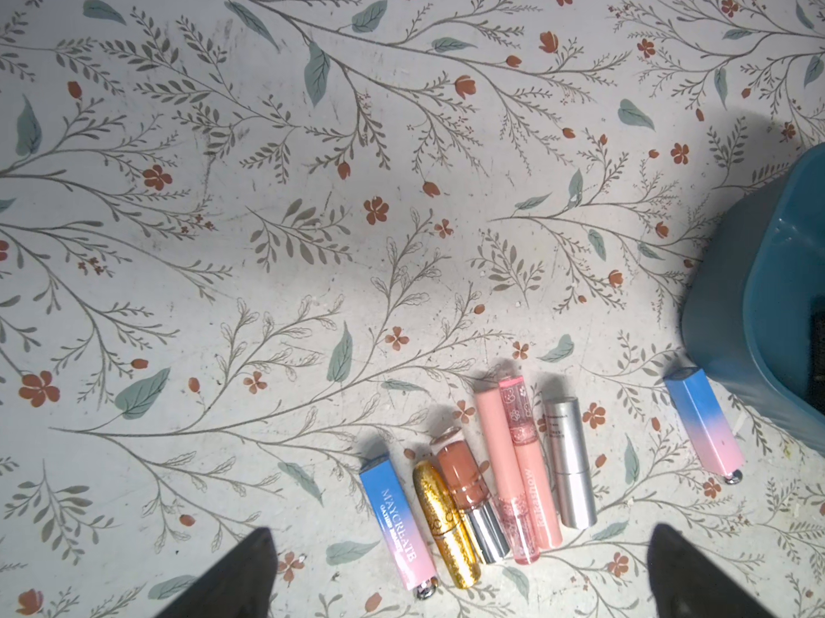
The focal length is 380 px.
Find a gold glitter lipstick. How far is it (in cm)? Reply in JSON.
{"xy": [438, 505], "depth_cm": 22.3}
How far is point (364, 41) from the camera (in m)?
0.25
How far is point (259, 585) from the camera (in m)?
0.09
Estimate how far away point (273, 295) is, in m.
0.23
